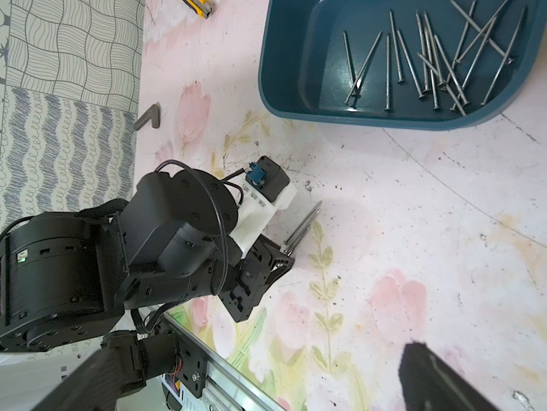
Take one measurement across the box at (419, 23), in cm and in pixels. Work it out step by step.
Physical span ≈ 24.6 cm
Endpoints: (265, 23), (545, 23)
Apparent span = 545 − 265 = 280 px
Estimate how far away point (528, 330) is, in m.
0.23
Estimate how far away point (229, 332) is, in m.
0.48
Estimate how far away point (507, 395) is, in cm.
23.9
